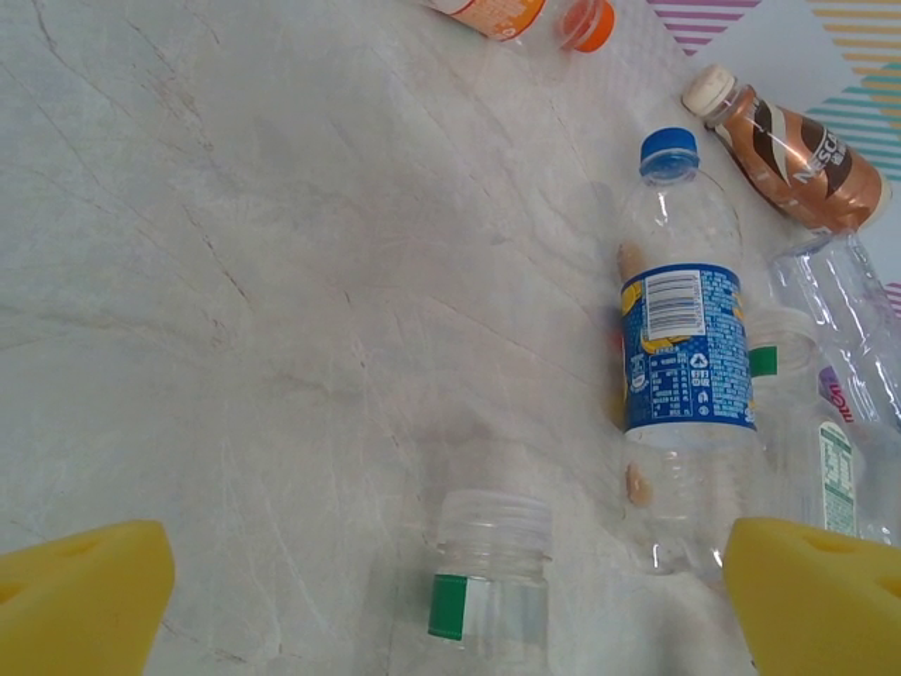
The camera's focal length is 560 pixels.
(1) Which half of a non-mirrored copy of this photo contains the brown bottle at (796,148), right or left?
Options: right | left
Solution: right
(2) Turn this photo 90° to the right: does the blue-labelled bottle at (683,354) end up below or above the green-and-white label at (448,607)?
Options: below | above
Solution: below
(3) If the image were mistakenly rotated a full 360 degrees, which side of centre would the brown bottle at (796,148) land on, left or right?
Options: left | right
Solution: right
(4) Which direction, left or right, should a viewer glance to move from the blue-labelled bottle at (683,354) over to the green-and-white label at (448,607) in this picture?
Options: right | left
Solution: left
